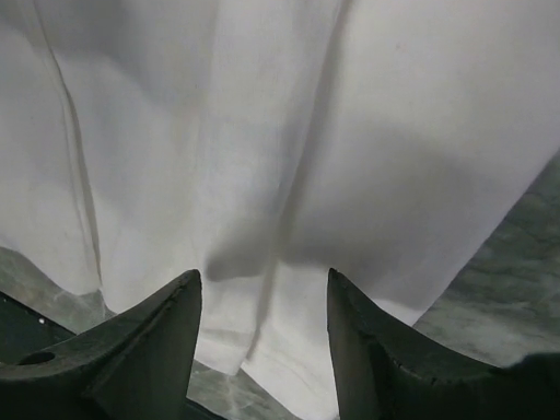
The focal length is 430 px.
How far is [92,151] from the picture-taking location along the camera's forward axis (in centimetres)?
17.7

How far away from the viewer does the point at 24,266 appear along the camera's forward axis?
0.880 feet

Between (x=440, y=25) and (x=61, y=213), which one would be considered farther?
(x=61, y=213)

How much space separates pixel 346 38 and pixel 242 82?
0.030 metres

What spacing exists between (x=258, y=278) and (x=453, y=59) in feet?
0.349

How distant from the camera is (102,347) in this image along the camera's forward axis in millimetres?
80

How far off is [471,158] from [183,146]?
0.313ft

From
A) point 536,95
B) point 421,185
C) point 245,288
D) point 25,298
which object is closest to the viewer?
point 536,95

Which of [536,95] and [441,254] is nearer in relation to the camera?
[536,95]

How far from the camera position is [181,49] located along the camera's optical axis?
0.134 m

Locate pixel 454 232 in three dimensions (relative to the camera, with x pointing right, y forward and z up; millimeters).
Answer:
(53, 132, -7)

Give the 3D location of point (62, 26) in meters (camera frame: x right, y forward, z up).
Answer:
(-0.074, 0.147, 0.062)

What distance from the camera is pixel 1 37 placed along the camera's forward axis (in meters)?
0.161

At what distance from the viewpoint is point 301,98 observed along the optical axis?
119 mm

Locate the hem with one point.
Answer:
(291, 382)

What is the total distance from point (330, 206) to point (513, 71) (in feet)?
0.215

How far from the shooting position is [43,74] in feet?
0.536

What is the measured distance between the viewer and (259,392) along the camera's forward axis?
23.9cm
